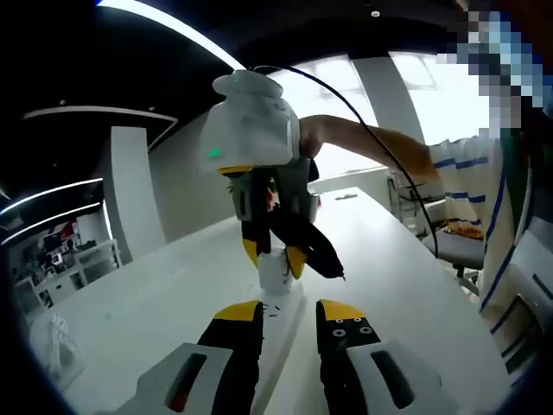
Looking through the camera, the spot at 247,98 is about 4 inches away.
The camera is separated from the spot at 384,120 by 75 inches.
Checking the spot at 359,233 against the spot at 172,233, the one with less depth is the spot at 359,233.
